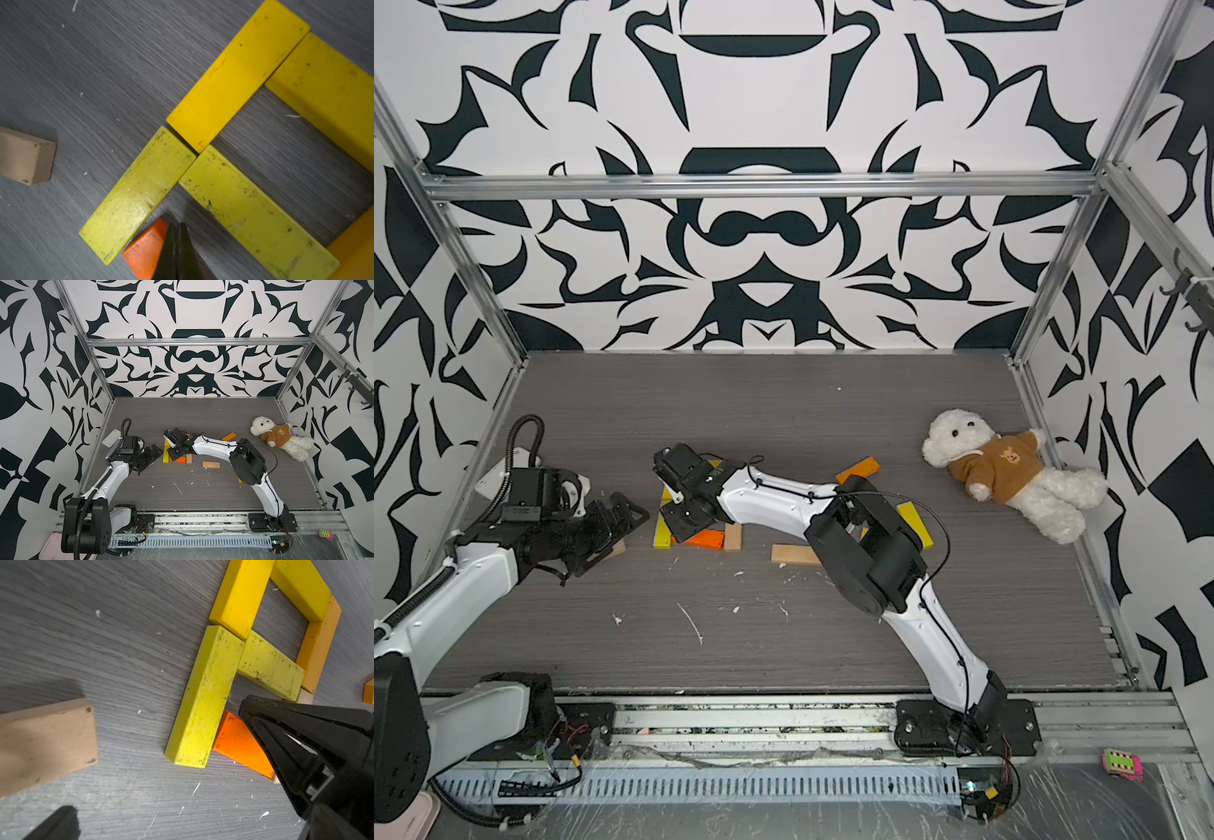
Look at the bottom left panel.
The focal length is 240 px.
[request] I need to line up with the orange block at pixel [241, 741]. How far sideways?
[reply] Right 42 millimetres.
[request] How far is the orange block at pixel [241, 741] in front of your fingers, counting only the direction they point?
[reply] Approximately 87 millimetres.
